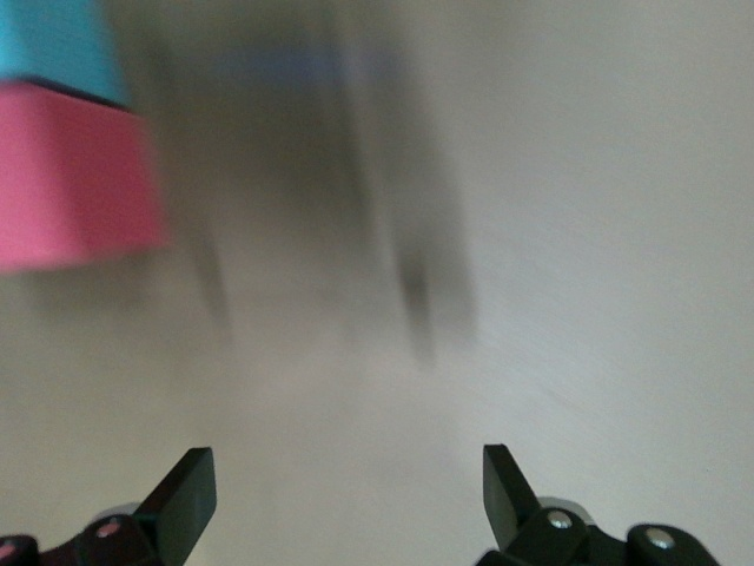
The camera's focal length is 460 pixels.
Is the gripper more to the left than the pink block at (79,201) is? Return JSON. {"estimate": false}
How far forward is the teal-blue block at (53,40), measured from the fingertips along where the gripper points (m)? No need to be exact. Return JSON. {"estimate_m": 0.02}
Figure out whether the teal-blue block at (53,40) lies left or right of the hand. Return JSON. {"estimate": "left"}
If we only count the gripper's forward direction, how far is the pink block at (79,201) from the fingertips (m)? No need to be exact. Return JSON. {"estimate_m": 0.01}
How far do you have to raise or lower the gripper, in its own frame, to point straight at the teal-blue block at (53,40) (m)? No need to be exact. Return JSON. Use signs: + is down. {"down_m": -0.15}
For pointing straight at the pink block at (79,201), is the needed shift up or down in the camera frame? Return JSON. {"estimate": "up"}
